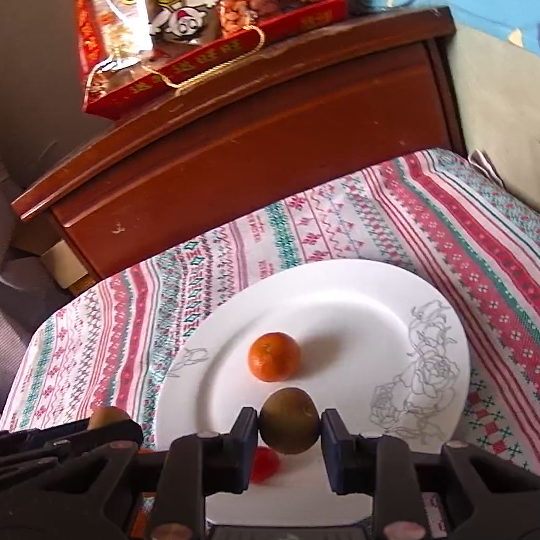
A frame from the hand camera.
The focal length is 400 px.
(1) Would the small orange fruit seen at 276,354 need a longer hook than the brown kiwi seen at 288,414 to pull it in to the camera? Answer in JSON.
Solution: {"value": "yes"}
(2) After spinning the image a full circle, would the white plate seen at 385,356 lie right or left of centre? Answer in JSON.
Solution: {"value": "right"}
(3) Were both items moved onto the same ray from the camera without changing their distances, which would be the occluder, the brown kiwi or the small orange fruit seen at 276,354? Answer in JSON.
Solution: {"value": "the brown kiwi"}
